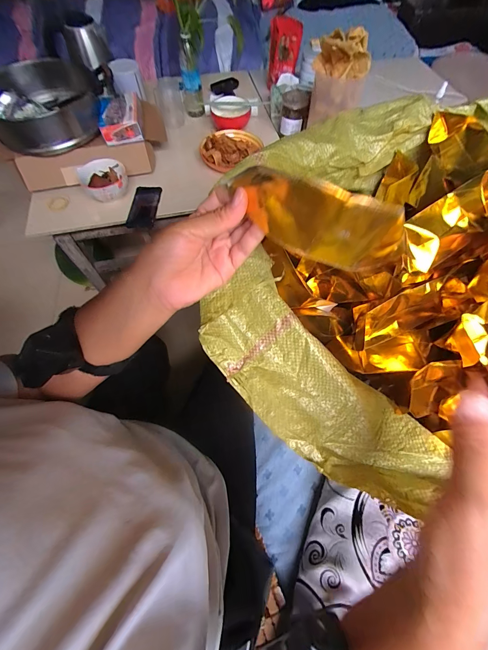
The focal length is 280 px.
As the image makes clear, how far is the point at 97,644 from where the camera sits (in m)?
0.148

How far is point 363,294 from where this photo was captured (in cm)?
40.5

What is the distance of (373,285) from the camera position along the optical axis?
377 mm

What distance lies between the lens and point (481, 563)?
0.146 m

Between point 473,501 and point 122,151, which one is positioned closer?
point 473,501

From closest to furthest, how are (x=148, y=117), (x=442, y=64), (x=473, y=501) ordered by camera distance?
(x=473, y=501), (x=148, y=117), (x=442, y=64)

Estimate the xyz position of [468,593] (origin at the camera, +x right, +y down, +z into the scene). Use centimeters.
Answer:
(11.8, 14.1, 14.9)

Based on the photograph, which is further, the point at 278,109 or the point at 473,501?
the point at 278,109

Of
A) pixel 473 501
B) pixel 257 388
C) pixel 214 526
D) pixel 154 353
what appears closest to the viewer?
pixel 473 501

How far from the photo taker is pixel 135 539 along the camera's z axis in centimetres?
20.8

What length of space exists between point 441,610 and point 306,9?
2.629 meters

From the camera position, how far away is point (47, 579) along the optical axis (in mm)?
152

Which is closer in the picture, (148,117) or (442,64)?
(148,117)

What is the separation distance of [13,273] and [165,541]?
1778 millimetres

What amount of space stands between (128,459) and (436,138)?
0.603 meters

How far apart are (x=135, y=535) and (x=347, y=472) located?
0.185 meters

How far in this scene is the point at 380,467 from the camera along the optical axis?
0.280 meters

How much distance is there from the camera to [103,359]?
294 millimetres

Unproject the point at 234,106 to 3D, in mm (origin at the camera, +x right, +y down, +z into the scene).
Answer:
(-32, -763, 991)

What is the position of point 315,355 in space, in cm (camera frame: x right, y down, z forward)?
(7.2, 3.0, 28.7)

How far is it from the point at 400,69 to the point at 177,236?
1.701m

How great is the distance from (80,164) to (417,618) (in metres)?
1.075

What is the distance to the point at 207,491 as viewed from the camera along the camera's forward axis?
1.348 ft
